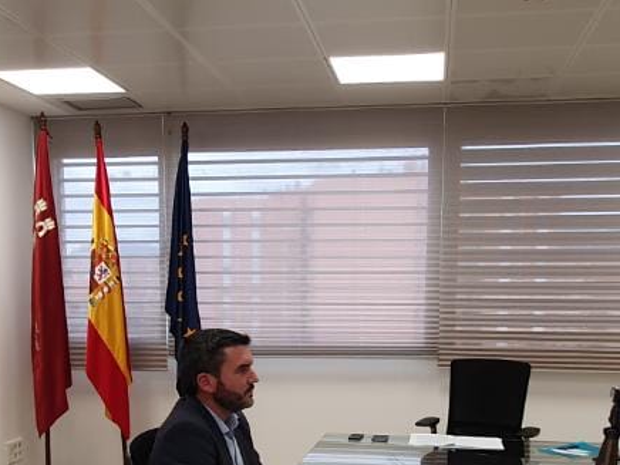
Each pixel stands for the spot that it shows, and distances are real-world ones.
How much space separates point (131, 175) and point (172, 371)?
137cm

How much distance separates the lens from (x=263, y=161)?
16.4 ft

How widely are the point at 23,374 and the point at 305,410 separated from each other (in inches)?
75.5

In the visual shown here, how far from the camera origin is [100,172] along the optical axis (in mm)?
4639

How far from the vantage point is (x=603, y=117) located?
474 cm

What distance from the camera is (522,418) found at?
4.24m

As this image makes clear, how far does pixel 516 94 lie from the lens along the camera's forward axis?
4.62 metres

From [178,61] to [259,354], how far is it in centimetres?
202

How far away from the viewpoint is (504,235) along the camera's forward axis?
4796 mm

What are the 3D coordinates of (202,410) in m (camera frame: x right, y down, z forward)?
(-0.35, 0.57, 2.27)

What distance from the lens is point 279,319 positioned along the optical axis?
4946mm

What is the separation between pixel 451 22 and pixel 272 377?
2626 mm

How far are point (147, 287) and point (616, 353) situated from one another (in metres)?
3.10

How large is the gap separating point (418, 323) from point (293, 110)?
1619 millimetres

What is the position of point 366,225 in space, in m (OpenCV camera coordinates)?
(0.35, -0.01, 4.90)

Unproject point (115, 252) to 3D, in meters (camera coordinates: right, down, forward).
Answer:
(-1.26, 0.16, 4.71)

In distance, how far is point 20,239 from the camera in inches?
194

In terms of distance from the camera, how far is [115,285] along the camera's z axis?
4.67 m
